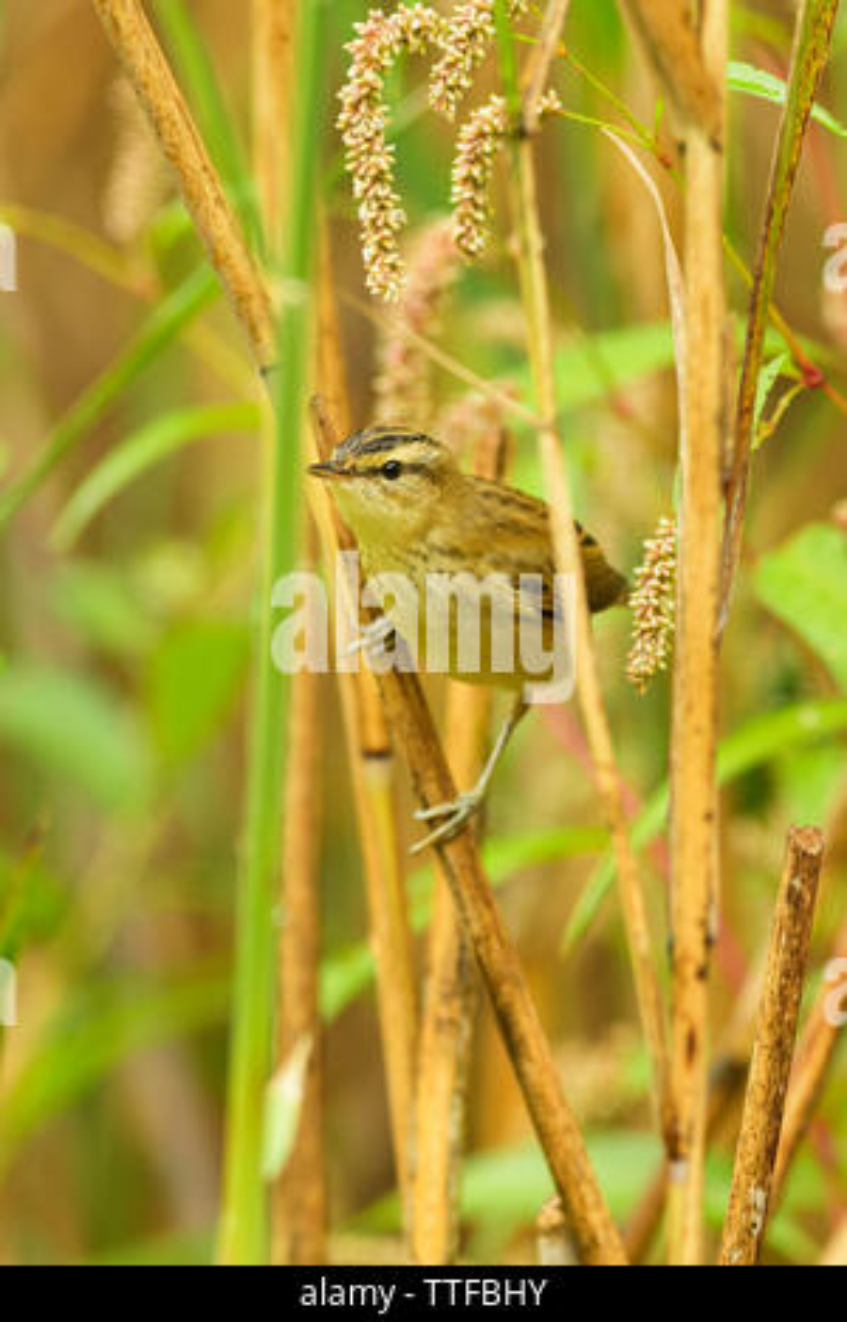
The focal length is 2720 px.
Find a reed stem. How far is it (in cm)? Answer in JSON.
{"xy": [772, 1049], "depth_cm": 61.7}
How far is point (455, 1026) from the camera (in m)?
0.740
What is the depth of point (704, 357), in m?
0.592
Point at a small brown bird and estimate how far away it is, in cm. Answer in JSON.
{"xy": [455, 569], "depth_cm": 77.2}
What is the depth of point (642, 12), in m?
0.573
